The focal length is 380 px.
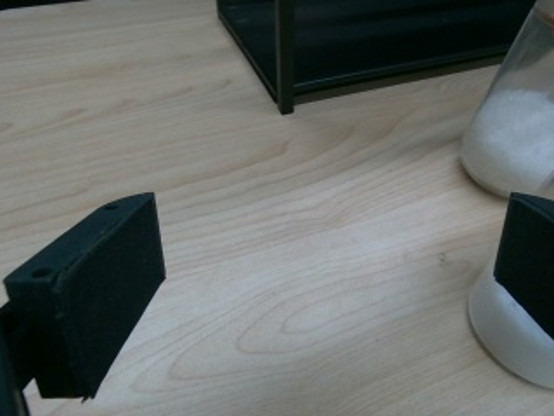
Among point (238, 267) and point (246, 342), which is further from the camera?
point (238, 267)

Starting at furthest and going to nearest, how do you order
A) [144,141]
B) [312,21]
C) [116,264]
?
[312,21], [144,141], [116,264]

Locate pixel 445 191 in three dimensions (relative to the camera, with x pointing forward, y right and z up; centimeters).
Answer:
(21.2, 9.8, 1.0)

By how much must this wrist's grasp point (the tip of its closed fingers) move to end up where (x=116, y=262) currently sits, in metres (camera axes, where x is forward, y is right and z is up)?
(-0.034, -0.049, -0.009)

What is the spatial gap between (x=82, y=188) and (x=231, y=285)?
10.8 centimetres

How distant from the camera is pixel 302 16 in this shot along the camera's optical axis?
36.3 cm

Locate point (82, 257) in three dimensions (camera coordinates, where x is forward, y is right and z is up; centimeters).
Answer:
(6.7, -3.4, -0.9)

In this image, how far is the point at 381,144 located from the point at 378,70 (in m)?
0.08

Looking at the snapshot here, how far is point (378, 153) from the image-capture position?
0.24 m

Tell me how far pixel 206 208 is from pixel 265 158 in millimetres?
52

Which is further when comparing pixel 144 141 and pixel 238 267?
pixel 144 141

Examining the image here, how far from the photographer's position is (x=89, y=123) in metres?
0.26

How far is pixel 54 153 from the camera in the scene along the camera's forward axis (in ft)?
0.78

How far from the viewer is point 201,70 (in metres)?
0.32

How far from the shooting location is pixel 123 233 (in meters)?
0.08

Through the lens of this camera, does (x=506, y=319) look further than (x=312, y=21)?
No

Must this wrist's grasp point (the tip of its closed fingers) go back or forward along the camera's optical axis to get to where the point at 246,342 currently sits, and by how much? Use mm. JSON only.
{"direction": "forward", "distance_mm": 42}

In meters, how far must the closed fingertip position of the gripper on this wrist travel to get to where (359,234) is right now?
0.08

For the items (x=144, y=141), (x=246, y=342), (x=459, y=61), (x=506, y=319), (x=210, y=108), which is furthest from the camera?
(x=459, y=61)

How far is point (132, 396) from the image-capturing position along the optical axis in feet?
0.46

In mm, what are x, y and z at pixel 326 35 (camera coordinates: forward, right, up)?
(329, 44, 152)

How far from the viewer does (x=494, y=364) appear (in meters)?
0.14

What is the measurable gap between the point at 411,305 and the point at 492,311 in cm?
3.4

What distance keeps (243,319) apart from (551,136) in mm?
166

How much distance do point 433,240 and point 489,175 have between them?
0.05 metres

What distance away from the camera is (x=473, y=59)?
323mm

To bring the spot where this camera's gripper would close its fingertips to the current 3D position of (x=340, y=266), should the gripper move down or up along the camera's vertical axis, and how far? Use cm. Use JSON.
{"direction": "down", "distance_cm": 2.5}
